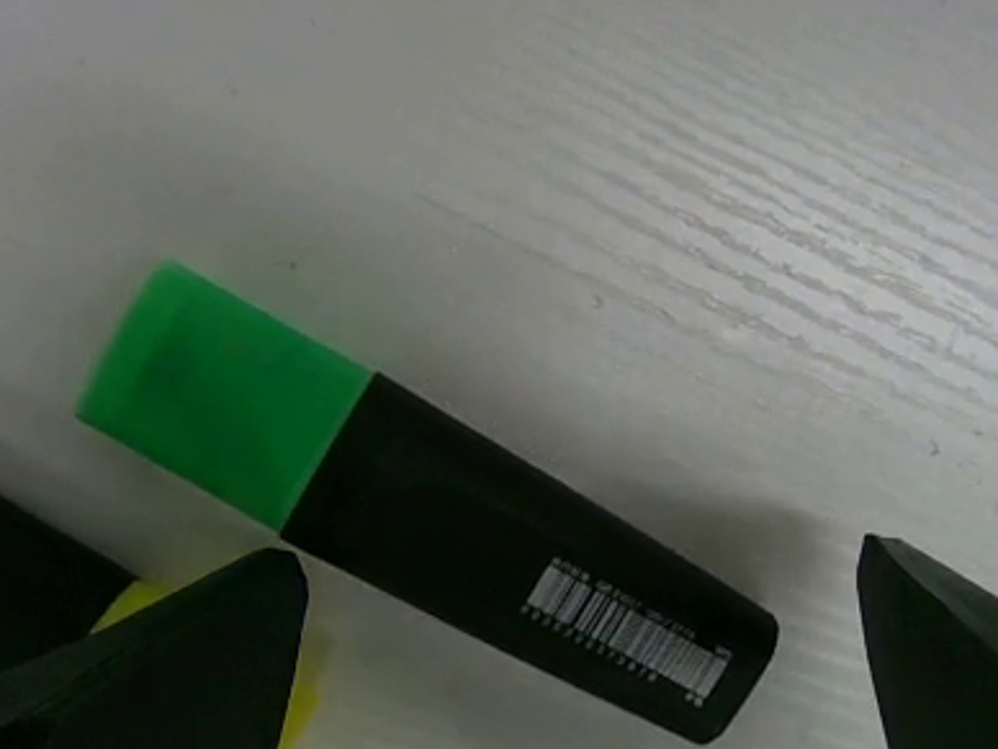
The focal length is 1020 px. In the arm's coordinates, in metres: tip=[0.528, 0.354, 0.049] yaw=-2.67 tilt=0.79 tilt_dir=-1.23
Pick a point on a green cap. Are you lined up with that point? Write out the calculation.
Green cap: pixel (225, 395)
Spot straight below the gripper: (578, 566)
Error right in the image ≈ -0.048 m
Error up in the image ≈ 0.025 m
Image right, in the arm's axes = (cos(yaw), sin(yaw)) = (cos(-2.67), sin(-2.67)) = (-0.891, -0.454)
Image up, in the arm's axes = (-sin(yaw), cos(yaw)) = (0.454, -0.891)
Move = error right × image right + error up × image up = -0.048 × (-0.891, -0.454) + 0.025 × (0.454, -0.891) = (0.054, 0.000) m
Target = tip + move = (0.528, 0.354) + (0.054, 0.000) = (0.582, 0.354) m
Distance to move = √(0.054² + 0.000²) = 0.054 m
Lined up (within 0.02 m)? 0.054 ≥ 0.02, so no
